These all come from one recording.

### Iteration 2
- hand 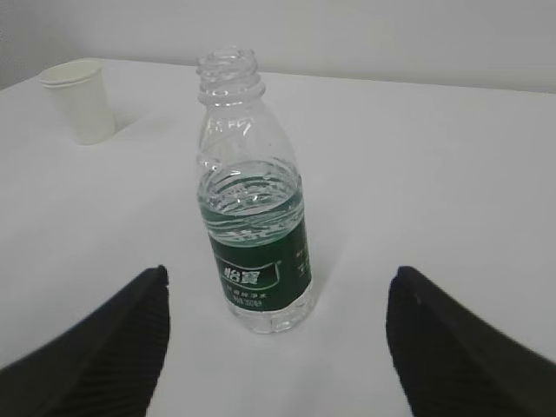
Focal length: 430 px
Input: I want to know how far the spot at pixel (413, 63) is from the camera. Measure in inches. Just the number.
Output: 22.5
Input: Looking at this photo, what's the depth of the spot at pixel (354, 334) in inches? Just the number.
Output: 10.5
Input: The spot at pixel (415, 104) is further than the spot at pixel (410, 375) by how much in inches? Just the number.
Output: 16.0
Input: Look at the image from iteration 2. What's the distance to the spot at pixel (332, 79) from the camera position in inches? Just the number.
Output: 24.0

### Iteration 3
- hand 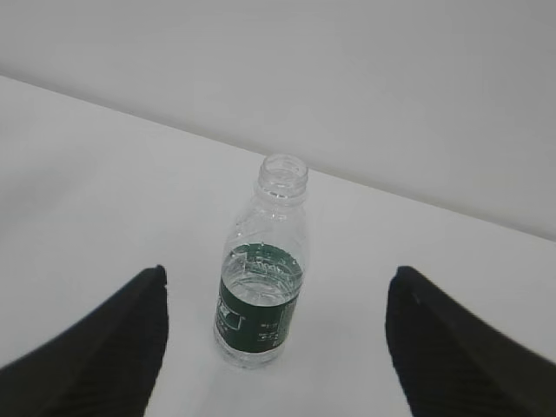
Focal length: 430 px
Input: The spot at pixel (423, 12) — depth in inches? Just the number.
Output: 17.7
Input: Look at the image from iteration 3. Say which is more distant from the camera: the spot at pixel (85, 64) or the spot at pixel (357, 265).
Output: spot at pixel (85, 64)
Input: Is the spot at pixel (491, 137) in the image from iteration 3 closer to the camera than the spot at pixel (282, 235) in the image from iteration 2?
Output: No.
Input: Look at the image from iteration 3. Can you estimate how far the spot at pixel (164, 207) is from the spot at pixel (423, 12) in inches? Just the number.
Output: 13.5
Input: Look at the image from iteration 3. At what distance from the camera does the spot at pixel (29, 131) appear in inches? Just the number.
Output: 21.2
